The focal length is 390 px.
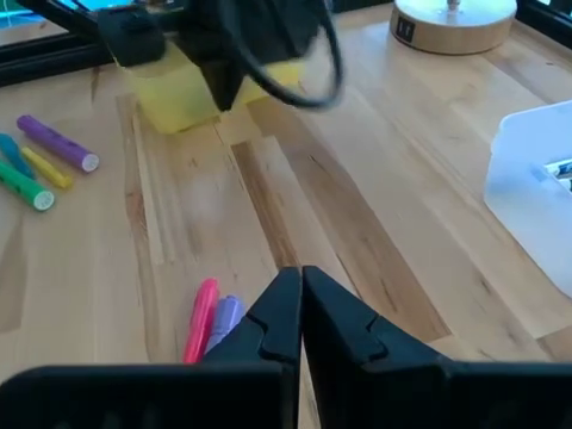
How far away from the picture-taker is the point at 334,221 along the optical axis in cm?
30.6

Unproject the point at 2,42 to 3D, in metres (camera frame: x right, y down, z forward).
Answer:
(-0.413, -0.251, 0.534)

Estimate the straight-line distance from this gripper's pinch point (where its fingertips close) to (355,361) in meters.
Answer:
0.051

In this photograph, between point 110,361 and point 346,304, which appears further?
point 110,361

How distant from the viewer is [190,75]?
35.6 cm

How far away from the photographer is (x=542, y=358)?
0.233 meters

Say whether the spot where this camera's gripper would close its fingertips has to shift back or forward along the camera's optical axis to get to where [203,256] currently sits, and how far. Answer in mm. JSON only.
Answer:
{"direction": "forward", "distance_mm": 179}

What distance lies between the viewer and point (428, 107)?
0.394 meters

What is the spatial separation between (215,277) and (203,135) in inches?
6.57

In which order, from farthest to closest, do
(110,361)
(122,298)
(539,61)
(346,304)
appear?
(539,61), (122,298), (110,361), (346,304)

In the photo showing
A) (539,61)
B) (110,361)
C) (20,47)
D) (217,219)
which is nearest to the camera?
(110,361)

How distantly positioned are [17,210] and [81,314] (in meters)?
0.137

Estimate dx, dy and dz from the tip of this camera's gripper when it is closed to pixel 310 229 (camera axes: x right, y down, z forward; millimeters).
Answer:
(13, -7, 192)

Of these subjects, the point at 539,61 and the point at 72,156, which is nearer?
the point at 72,156

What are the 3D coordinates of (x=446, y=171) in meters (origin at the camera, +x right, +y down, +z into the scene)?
(0.137, -0.037, 0.337)

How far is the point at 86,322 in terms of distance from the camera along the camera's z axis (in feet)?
0.844

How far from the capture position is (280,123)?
1.274ft

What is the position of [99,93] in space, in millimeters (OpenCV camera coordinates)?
(-221, -143, 442)

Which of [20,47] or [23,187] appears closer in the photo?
[23,187]

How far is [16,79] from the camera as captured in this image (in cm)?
46.3

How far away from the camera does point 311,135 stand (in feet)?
1.231

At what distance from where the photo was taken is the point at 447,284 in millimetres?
267

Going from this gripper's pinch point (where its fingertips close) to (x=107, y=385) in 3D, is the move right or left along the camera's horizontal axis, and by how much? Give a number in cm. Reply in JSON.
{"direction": "left", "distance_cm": 2.1}

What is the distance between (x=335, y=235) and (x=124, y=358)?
0.170 metres

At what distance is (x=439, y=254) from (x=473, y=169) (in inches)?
3.91

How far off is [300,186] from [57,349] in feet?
0.711

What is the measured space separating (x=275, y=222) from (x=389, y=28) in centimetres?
35.3
